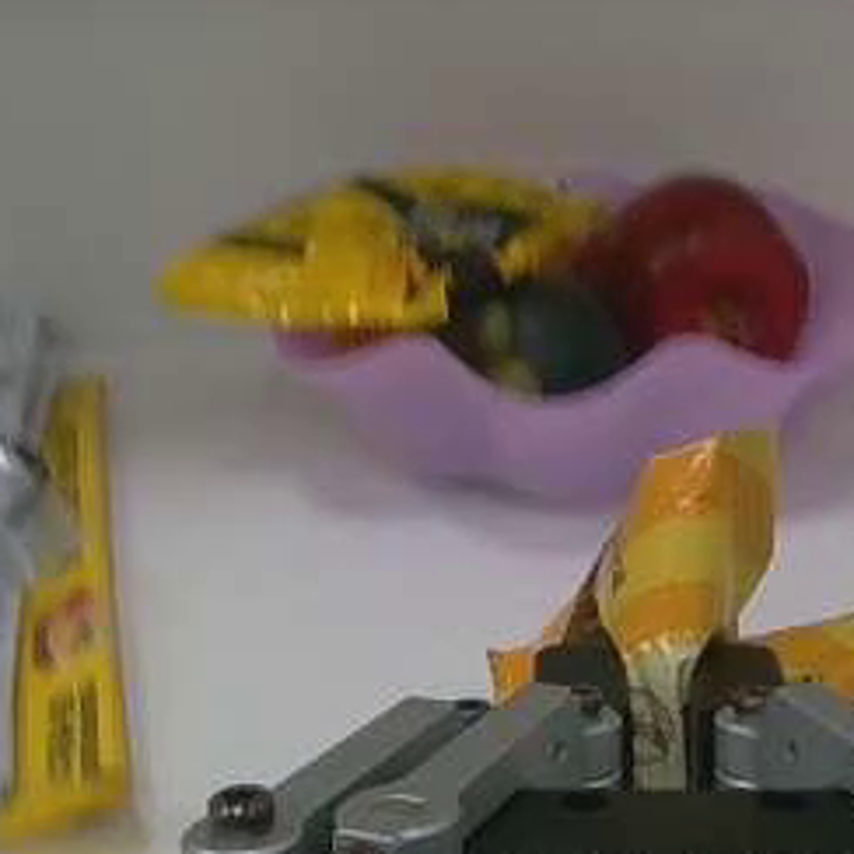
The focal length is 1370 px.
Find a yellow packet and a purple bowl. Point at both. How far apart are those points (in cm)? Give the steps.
Yellow packet: pixel (369, 250), depth ≈ 38.5 cm
Purple bowl: pixel (414, 400), depth ≈ 37.2 cm
Offset in the image plane ≈ 4.4 cm
Depth offset = 38.5 − 37.2 = 1.3 cm
Straight-line distance = √(offset in the image plane² + depth offset²) = √(4.4² + 1.3²) = 4.6 cm
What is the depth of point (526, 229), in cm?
41.4
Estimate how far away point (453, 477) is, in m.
0.419
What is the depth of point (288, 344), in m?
0.389
